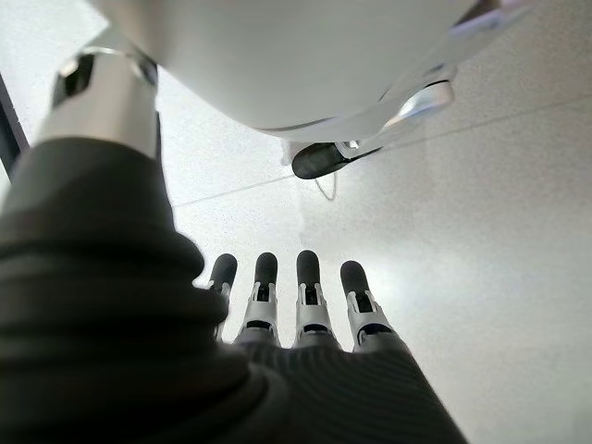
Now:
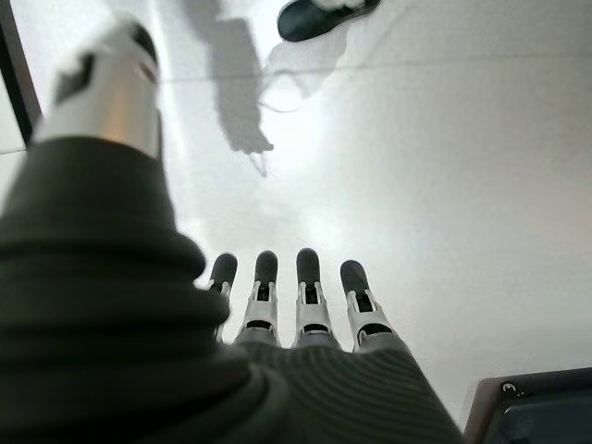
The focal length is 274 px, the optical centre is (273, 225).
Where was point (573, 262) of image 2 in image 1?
out of view
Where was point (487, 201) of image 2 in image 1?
[477, 264]
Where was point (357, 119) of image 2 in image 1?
[318, 210]
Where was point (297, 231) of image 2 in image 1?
[287, 312]
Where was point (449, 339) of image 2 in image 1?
[480, 410]
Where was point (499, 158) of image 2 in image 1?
[477, 221]
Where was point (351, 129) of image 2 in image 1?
[315, 219]
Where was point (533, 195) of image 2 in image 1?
[533, 251]
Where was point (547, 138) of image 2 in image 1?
[529, 191]
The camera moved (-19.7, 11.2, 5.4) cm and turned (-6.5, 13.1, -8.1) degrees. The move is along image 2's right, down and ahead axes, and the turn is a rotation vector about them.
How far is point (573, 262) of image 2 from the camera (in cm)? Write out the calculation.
Same point in image 1: out of view, so can't triangulate
Depth by eye ≈ 65.8 cm
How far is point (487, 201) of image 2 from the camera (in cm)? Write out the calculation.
Same point in image 1: (477, 264)
Lens distortion: small
Without the rotation = (477, 264) rotated by (6.5, -13.1, 8.1) degrees = (387, 250)
Parallax in x = 387 − 487 = -100 px
Pixels from centre = 387 − 273 = 114 px
Depth = (focal length × move right − pixels from centre × move ahead) ÷ parallax = (274 × (-19.7) − 114 × 5.4) ÷ (-100) = (-5397.8 − 615.6) ÷ (-100) = -6013.4 ÷ (-100) = 60.1 cm
